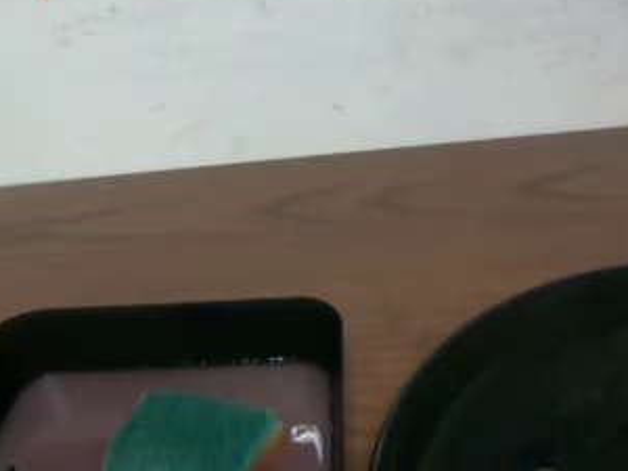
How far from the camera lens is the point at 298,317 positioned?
1.157ft

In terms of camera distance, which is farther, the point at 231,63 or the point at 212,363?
the point at 231,63

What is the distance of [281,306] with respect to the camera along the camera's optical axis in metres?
0.352

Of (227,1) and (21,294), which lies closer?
(21,294)

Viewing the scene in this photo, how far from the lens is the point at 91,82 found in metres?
0.581

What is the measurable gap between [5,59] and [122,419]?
37.5 cm

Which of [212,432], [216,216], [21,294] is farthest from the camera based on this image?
[216,216]

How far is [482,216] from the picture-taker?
1.630 ft

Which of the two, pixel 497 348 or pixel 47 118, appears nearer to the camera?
pixel 497 348

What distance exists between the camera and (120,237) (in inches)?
20.41

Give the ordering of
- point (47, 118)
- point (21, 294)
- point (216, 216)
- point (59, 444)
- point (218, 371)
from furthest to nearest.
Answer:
point (47, 118)
point (216, 216)
point (21, 294)
point (218, 371)
point (59, 444)

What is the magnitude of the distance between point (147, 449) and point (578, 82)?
1.573 ft

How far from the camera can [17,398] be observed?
359mm

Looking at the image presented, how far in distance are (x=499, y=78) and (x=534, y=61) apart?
31 mm

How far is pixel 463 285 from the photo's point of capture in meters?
0.424

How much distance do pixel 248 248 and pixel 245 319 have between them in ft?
0.446

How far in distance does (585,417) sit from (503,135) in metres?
0.344

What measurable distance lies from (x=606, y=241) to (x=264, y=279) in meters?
0.223

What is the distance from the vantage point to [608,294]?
369 mm

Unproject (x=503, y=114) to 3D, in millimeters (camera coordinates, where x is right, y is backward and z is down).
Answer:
(162, -604, -104)

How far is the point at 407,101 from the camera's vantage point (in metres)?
0.595

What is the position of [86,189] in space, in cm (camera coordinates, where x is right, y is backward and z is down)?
(-20.6, -60.4, -4.1)

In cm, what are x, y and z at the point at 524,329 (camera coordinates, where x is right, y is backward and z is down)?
(10.8, -35.7, 4.9)
